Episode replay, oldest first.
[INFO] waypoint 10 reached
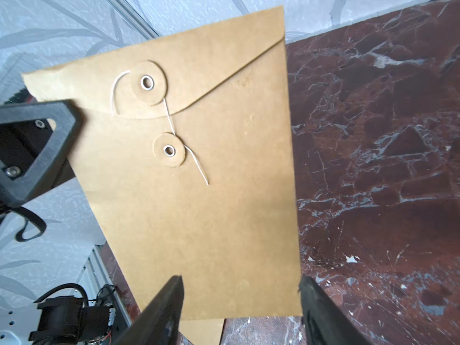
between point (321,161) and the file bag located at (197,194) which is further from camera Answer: point (321,161)
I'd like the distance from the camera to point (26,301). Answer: 64.3 cm
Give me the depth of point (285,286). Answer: 16.8 cm
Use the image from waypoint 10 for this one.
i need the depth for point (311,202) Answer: 29.4 cm
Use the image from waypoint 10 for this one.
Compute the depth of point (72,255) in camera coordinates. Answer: 69.8 cm
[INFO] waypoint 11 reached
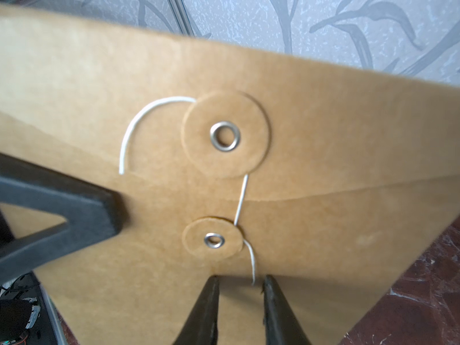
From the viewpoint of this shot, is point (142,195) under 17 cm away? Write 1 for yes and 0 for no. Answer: 1
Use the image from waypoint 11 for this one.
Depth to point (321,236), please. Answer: 6.6 cm
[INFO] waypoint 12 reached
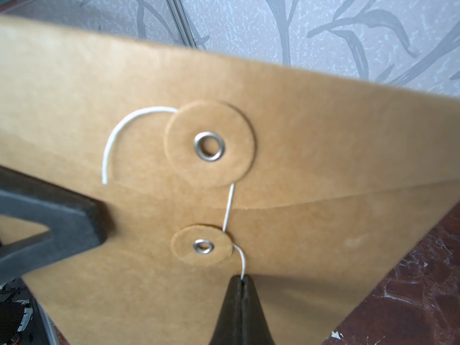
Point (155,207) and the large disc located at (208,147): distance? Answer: 2.9 cm
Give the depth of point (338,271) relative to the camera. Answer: 7.5 cm
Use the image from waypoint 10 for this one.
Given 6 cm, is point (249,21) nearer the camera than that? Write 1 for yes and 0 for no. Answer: 0
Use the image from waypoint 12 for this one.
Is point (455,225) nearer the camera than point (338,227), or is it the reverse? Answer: point (338,227)
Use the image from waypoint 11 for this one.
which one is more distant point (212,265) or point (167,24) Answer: point (167,24)
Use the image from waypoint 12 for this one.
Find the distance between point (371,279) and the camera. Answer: 7.5 cm
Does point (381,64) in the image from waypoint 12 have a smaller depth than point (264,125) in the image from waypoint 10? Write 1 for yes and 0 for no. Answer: 0
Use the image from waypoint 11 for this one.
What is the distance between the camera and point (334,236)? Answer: 6.4 cm
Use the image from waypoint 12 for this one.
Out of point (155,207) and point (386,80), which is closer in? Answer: point (155,207)
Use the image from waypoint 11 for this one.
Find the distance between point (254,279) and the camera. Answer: 8.4 cm
